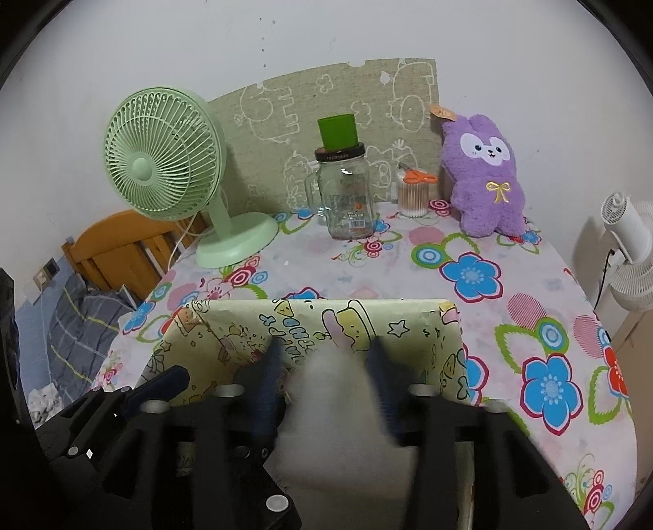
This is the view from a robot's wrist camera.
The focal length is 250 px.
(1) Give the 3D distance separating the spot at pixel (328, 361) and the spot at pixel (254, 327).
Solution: roughly 59 mm
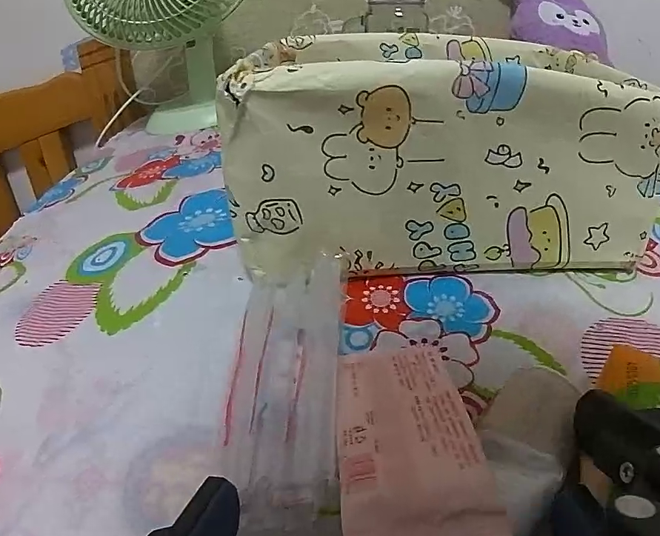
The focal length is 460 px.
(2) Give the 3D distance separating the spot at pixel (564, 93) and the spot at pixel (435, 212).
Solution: roughly 71 mm
